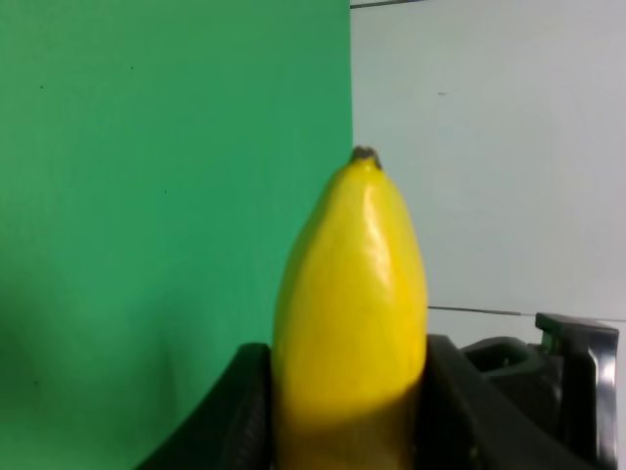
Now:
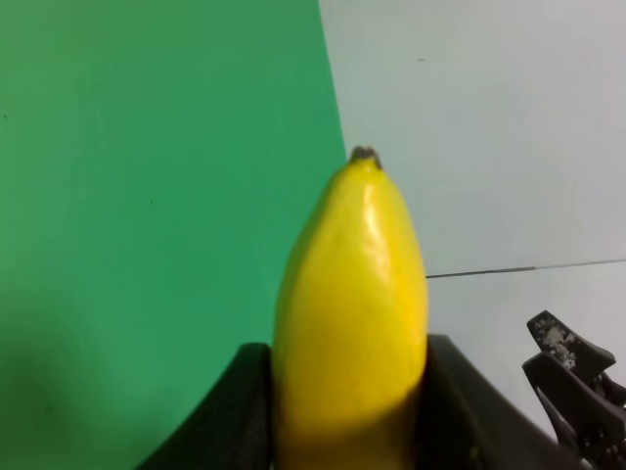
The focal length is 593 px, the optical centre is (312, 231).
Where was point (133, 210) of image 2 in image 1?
[147, 196]
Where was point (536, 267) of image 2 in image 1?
[522, 314]
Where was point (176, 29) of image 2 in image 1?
[214, 26]
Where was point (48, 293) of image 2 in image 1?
[54, 266]
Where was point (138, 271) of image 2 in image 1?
[142, 258]
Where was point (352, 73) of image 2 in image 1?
[372, 96]
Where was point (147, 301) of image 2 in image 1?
[146, 288]
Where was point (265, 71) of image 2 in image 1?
[290, 81]
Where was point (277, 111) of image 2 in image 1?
[296, 121]
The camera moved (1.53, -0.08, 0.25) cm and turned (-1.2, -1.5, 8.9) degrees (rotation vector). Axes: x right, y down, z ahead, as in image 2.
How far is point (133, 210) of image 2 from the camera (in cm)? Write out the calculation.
Match in image 1: (147, 196)
Lens distortion: small
Without the rotation = (147, 196) rotated by (1.2, 1.5, -8.9) degrees = (159, 208)
Parallax in x = 159 - 133 = 26 px
Pixels from centre = 159 - 312 = -153 px
Depth = (focal length · move right - pixels from centre · move ahead) / parallax = (593 · 1.53 - (-153) · 0.25) / 26 = (907.29 - (-38.25)) / 26 = 945.54 / 26 = 36.4 cm
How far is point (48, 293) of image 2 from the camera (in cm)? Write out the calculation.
Match in image 1: (54, 266)
Lens distortion: small
Without the rotation = (54, 266) rotated by (1.2, 1.5, -8.9) degrees = (80, 291)
Parallax in x = 80 - 48 = 32 px
Pixels from centre = 80 - 312 = -232 px
Depth = (focal length · move right - pixels from centre · move ahead) / parallax = (593 · 1.53 - (-232) · 0.25) / 32 = (907.29 - (-58)) / 32 = 965.29 / 32 = 30.2 cm
